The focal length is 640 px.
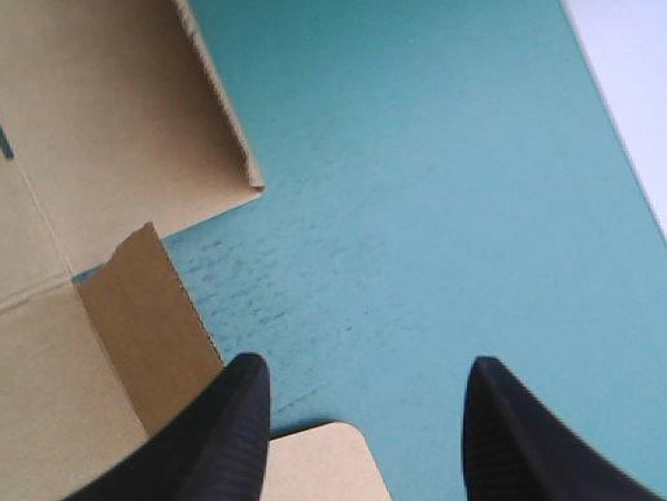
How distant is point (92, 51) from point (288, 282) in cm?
15.0

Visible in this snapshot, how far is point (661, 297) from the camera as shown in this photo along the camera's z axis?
0.46 metres

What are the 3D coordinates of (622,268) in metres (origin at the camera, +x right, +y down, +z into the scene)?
(0.203, 0.012, 0.445)

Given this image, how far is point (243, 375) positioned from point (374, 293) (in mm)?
265

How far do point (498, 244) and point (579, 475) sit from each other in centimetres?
33.6

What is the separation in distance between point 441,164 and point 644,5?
224 millimetres

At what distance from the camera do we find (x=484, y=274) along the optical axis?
40.0 centimetres

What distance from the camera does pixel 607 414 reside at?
43.1 cm

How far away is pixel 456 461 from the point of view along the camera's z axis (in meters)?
0.38

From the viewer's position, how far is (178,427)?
9.2 cm

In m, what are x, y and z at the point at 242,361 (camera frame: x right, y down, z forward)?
(-0.016, 0.020, 0.115)

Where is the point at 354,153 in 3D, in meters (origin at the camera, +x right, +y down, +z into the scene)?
(0.012, -0.056, 0.370)

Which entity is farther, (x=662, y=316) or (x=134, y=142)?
(x=662, y=316)

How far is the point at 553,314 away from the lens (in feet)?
1.37

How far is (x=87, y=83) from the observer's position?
1.026ft

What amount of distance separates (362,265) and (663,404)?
0.25m

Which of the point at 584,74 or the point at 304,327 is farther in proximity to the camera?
the point at 584,74

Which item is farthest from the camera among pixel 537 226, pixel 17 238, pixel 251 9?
pixel 537 226

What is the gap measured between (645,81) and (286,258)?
1.014ft

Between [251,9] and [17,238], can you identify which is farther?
[251,9]

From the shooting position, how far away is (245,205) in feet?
1.13

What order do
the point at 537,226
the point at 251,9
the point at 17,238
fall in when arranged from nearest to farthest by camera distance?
the point at 17,238 < the point at 251,9 < the point at 537,226

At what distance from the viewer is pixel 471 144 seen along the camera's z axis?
1.318ft
